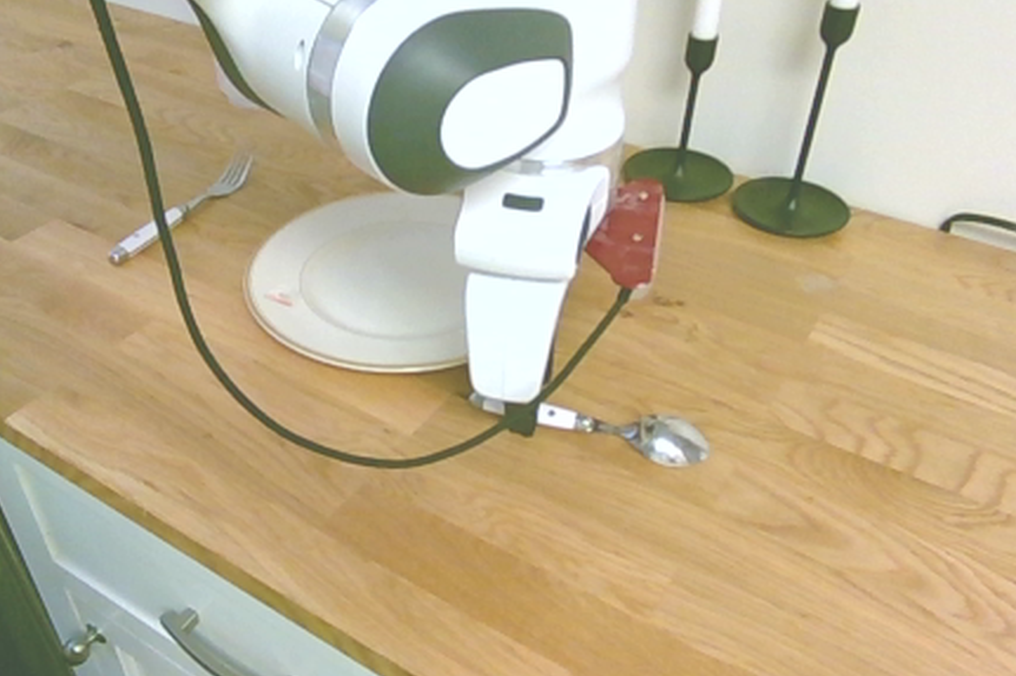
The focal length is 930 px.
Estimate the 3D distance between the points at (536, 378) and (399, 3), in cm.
20.4
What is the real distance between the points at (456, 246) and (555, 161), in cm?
6.6
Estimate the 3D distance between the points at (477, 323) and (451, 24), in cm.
16.0
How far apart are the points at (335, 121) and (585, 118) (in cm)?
13.2
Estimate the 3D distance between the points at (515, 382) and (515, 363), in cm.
1.3
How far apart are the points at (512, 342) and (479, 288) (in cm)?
3.3
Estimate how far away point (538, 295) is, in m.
0.473
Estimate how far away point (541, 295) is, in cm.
47.2
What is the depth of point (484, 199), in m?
0.482
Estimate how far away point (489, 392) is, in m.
0.505
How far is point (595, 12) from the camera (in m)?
0.425
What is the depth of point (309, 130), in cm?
44.1
